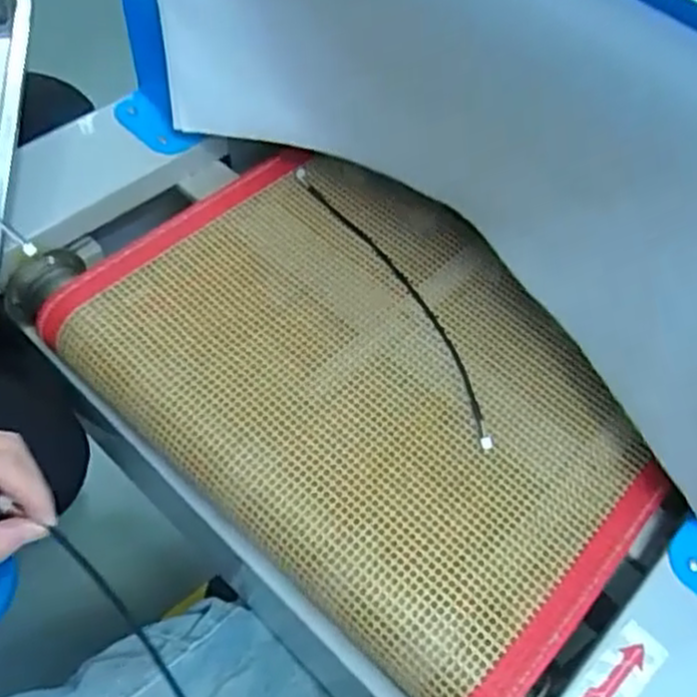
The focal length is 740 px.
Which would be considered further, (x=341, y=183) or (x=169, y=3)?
(x=341, y=183)

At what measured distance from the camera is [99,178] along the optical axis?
0.562m

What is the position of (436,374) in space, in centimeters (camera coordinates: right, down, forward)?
(6.0, 1.8, 50.2)

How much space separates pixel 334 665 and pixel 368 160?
38.3 cm

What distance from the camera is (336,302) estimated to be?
531 mm

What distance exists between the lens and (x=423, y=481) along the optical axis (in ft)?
1.519

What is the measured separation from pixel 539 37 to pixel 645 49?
6.2 cm

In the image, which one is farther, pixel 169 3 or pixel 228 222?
pixel 228 222

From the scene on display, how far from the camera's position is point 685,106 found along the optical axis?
313mm

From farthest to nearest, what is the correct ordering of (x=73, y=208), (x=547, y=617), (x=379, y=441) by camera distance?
(x=73, y=208) → (x=379, y=441) → (x=547, y=617)

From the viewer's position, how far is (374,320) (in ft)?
1.723

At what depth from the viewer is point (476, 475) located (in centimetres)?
46.6

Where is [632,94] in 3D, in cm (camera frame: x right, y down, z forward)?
(12.9, -11.6, 33.6)

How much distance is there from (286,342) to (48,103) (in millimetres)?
425

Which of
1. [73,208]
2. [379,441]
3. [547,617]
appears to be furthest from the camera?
[73,208]

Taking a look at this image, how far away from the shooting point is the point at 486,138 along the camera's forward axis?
450 mm

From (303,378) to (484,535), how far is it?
0.156 metres

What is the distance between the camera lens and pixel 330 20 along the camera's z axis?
450mm

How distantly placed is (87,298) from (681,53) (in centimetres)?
39.6

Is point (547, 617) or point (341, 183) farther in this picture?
point (341, 183)

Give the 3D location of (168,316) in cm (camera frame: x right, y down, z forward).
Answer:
(-12.4, -2.2, 51.6)

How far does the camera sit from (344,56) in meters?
0.467

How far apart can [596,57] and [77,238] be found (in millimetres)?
392
